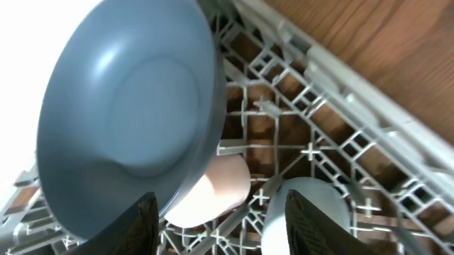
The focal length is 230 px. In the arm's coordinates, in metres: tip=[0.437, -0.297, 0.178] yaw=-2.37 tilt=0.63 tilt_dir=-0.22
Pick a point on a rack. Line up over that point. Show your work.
Rack: pixel (326, 106)
Spot straight below the gripper: (283, 172)
Error right in the picture ≈ 0.045 m
Error up in the picture ≈ 0.071 m
Picture right, in the arm's axes = (cos(yaw), sin(yaw)) = (cos(-2.37), sin(-2.37)) = (-0.717, -0.697)
Picture up, in the arm's axes = (-sin(yaw), cos(yaw)) = (0.697, -0.717)
Move = error right × picture right + error up × picture up = 0.045 × (-0.717, -0.697) + 0.071 × (0.697, -0.717) = (0.017, -0.082) m
Goal = tip + move = (0.437, -0.297) + (0.017, -0.082) = (0.454, -0.379) m
Length of the move = √(0.017² + (-0.082)²) = 0.084 m
Already lined up (within 0.02 m)? 0.084 ≥ 0.02, so no
